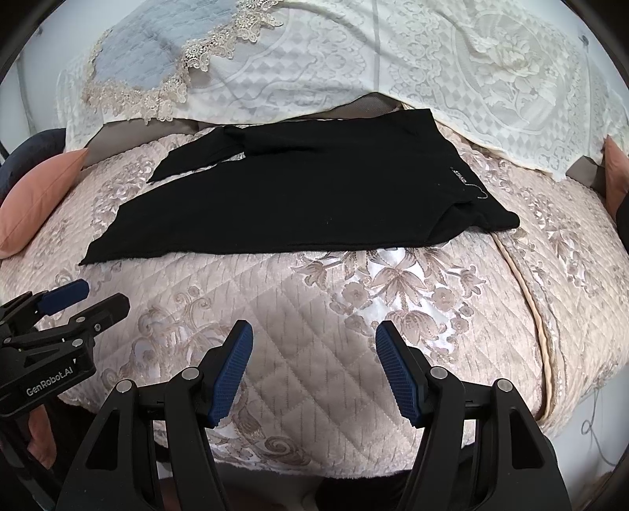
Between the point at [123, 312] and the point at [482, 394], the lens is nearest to the point at [482, 394].
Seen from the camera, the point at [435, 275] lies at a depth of 20.3 centimetres.
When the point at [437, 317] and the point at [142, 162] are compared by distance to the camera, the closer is the point at [437, 317].
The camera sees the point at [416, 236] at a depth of 21.6 centimetres.
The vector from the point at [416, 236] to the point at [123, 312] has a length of 25.6 centimetres.
